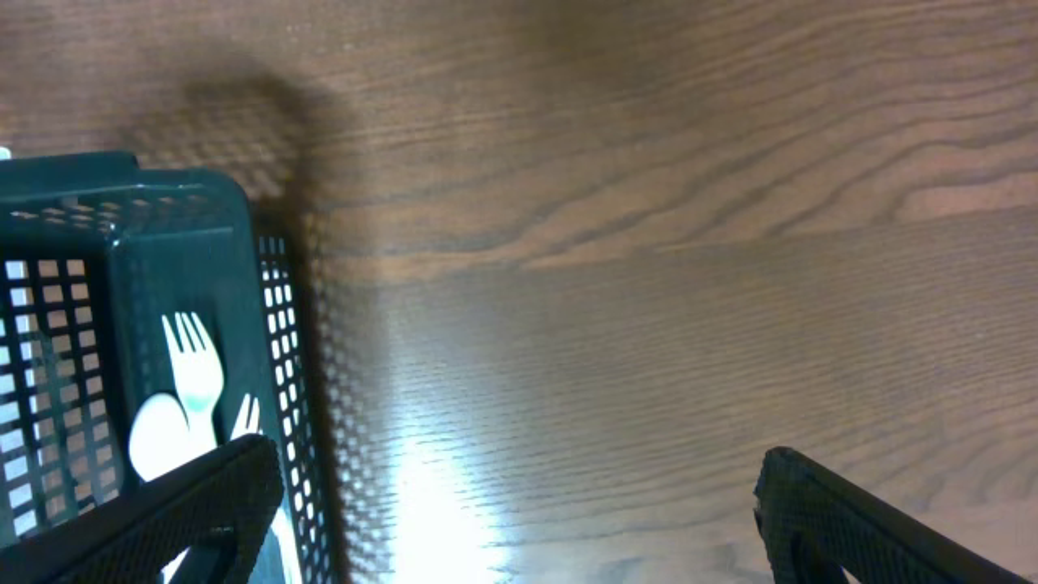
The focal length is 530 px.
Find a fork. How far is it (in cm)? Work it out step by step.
Location: (192, 349)
Opposite edges: (175, 386), (223, 376)
Size in pixels = √((223 - 175)² + (386 - 376)²) = 49 px
Actual size ≈ 2.6 cm
Depth = focal length · actual size / size in pixels = 530 · 2.6 / 49 = 28.1 cm
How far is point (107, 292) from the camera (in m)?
0.283
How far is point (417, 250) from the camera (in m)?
0.297
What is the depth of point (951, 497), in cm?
31.9
